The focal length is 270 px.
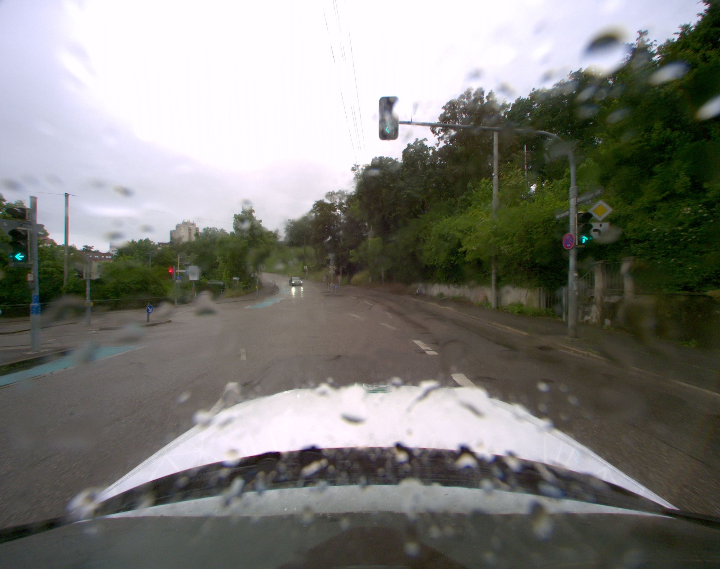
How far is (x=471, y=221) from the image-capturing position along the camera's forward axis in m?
17.9

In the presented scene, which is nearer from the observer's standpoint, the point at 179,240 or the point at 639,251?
the point at 639,251

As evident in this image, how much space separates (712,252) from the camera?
571 cm

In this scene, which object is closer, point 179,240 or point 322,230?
point 322,230

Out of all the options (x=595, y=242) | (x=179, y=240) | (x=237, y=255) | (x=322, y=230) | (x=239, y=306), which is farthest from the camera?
(x=179, y=240)

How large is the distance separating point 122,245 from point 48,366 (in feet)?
258

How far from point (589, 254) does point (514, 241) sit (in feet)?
8.35

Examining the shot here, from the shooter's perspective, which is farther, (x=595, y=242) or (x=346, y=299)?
(x=346, y=299)

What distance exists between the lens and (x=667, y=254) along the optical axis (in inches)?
258

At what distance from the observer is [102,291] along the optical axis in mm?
22279

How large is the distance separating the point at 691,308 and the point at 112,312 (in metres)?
28.9

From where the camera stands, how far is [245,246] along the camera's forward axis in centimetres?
3466

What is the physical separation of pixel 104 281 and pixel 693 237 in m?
32.1

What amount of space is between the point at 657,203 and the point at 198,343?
12.6m

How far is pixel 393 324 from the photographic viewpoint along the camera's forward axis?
1007 centimetres

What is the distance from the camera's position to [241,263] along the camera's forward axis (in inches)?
1293

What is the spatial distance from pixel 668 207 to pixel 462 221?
427 inches

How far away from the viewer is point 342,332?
8720 mm

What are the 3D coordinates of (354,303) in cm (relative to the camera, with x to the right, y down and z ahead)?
(-78, 143, 1876)

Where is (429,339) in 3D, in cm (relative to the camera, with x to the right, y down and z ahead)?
(181, 157, 761)

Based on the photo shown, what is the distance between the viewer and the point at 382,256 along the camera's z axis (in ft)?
124

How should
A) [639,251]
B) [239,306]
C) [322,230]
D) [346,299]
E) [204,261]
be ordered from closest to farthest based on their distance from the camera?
[639,251], [239,306], [346,299], [322,230], [204,261]

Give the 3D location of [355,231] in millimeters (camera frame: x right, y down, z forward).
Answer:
(-1775, -10060, 53037)
